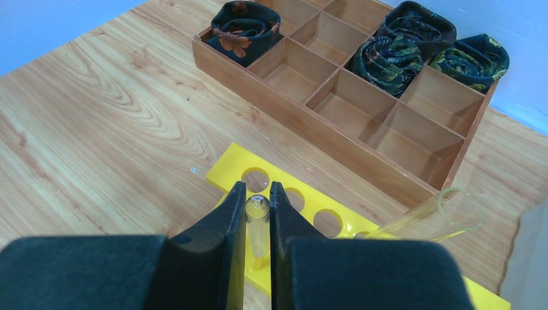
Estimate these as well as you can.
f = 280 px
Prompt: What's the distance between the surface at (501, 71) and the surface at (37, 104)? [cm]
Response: around 58.8 cm

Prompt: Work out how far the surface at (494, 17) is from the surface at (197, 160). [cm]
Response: around 42.0 cm

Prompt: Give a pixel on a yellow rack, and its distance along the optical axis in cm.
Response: (227, 170), 21.9 cm

